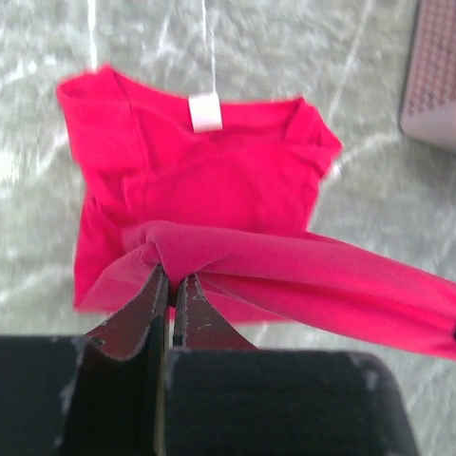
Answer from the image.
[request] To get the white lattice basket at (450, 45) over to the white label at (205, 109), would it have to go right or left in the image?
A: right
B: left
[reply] B: left
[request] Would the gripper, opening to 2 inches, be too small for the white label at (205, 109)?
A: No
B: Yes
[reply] A: No
